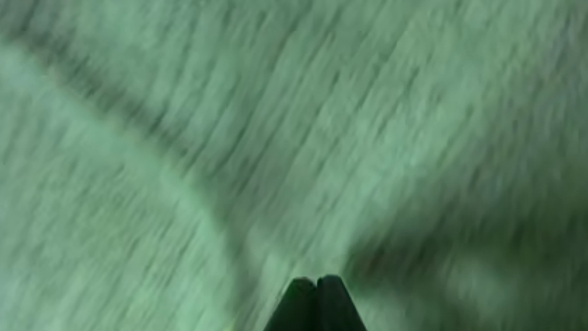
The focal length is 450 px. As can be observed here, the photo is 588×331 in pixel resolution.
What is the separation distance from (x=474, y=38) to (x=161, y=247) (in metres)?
0.097

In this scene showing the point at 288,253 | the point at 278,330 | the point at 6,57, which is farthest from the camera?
the point at 6,57

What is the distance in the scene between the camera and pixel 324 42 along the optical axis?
0.335 ft

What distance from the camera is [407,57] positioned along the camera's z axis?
9.7cm

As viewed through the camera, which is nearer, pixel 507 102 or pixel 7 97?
pixel 507 102

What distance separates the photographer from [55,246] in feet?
0.482

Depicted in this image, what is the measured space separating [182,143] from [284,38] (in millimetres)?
39

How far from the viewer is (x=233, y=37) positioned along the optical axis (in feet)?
0.363

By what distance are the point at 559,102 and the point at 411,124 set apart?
0.096 ft

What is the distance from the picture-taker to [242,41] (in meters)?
0.110

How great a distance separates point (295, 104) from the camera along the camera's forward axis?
0.352 feet

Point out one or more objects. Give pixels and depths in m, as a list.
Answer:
- cloth [356,78]: 0.102 m

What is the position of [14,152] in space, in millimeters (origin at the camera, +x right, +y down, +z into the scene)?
(-88, -4, 146)

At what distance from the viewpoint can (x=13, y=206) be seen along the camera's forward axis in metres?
0.151

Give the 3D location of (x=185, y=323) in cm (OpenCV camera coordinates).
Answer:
(-3.1, 4.5, 13.2)

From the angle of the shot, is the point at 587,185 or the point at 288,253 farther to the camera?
the point at 288,253

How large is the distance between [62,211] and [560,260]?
0.446ft

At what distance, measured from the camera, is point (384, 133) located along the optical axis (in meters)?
0.101
